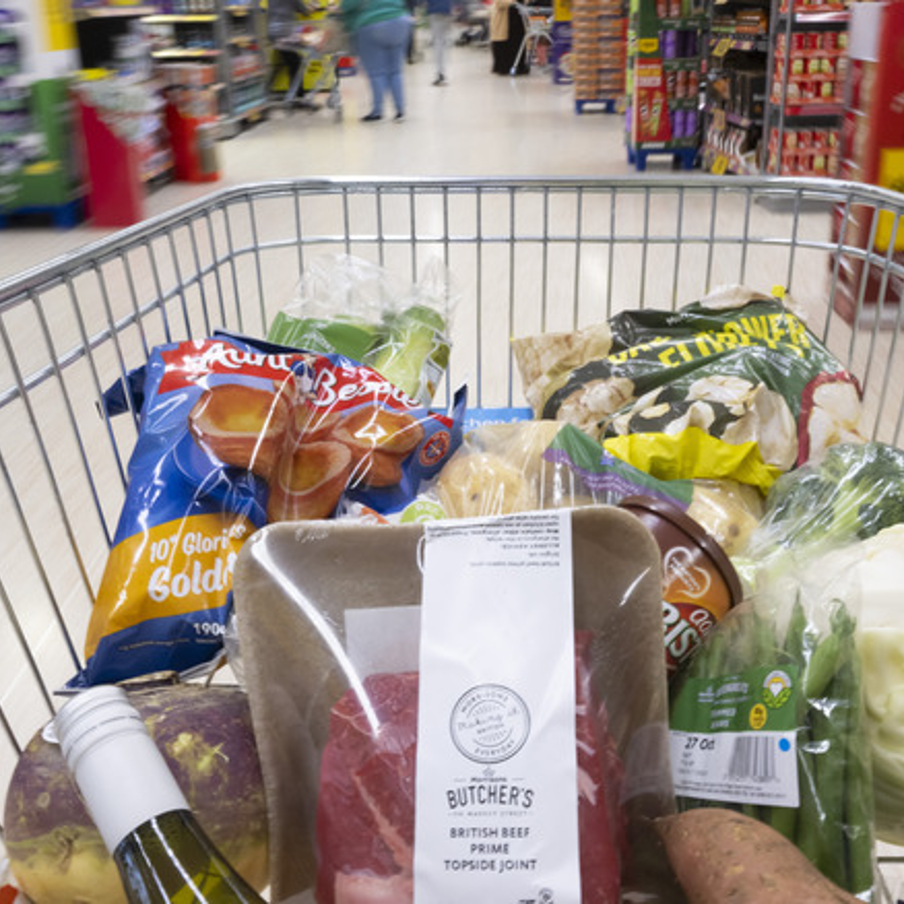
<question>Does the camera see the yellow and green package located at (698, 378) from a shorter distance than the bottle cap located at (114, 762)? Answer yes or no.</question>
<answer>No</answer>
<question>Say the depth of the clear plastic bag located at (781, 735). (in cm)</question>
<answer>52</answer>
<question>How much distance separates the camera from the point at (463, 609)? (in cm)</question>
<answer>47</answer>
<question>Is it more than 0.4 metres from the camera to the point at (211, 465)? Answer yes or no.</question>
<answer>Yes</answer>
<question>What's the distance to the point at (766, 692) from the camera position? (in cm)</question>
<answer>53</answer>
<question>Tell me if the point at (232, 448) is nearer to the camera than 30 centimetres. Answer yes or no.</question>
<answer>No</answer>
